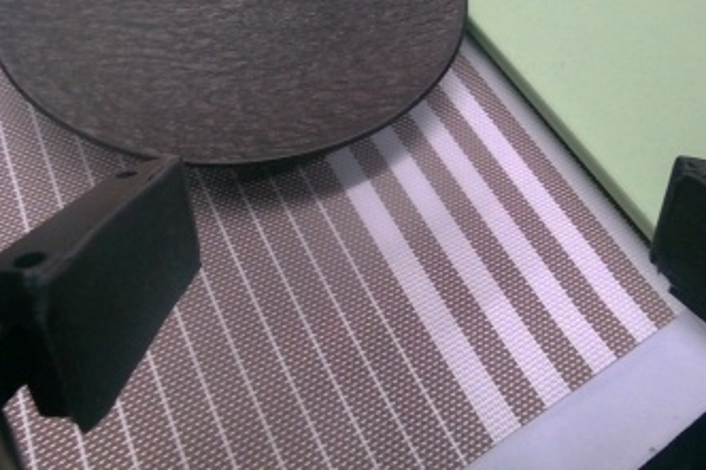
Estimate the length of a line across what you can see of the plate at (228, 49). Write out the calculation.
Physical size ~ 17.7 cm
Edge pixels: (1, 61), (449, 61)
Size in the image = 449 - 1 = 448 px
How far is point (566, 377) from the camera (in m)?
0.165
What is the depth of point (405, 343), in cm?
16.4
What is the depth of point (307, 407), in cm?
15.0
